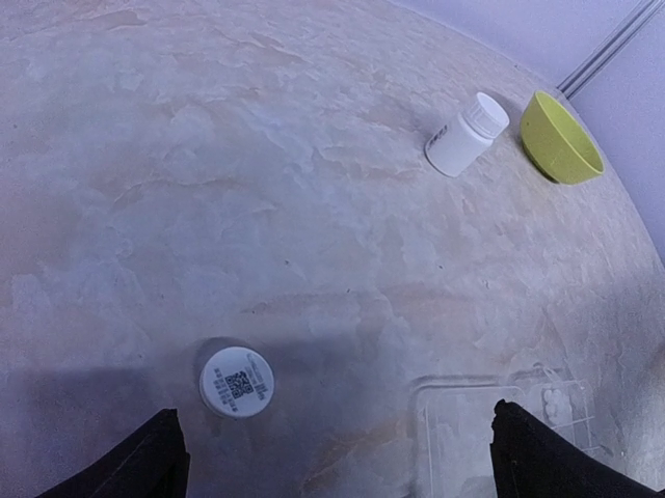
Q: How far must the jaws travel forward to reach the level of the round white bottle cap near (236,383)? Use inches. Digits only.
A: 0.9
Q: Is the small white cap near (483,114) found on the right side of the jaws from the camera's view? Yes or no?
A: yes
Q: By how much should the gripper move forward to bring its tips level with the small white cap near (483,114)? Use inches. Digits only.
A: 6.2
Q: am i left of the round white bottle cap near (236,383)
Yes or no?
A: no
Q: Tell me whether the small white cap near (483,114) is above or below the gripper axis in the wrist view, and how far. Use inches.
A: 2.8 up
